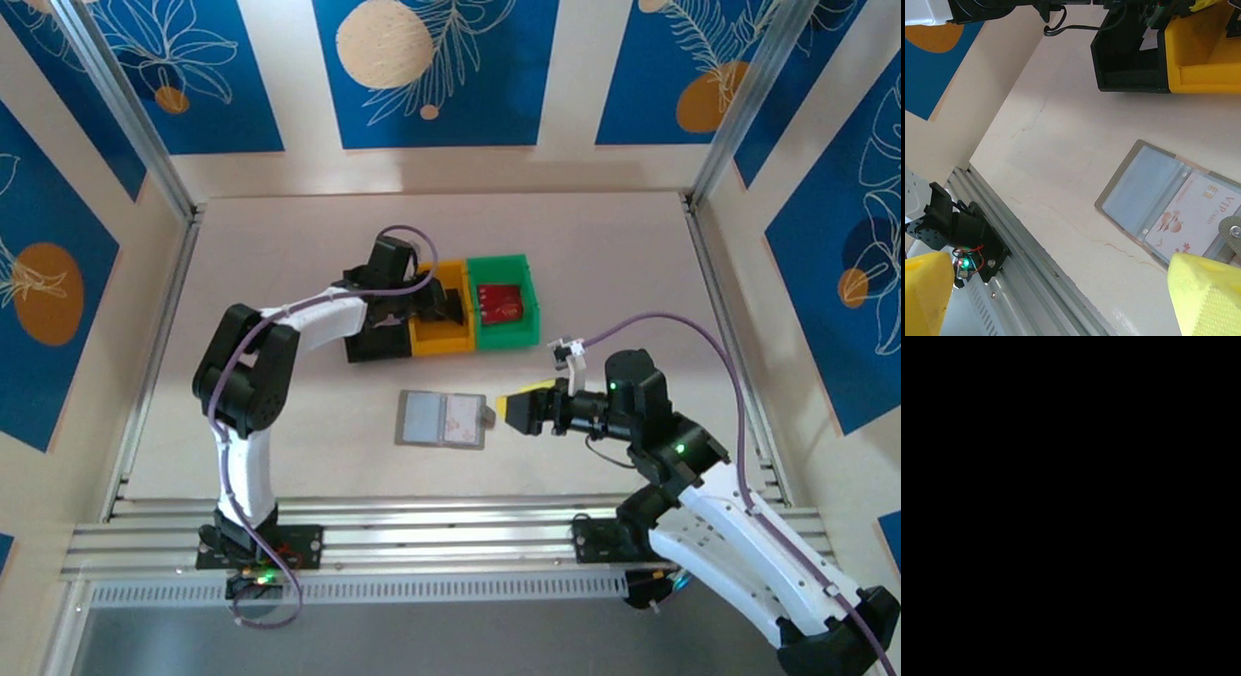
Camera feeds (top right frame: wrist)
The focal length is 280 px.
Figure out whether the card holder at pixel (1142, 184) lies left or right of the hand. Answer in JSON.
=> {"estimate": "right"}
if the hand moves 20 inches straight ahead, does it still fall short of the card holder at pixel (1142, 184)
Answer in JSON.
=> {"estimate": false}
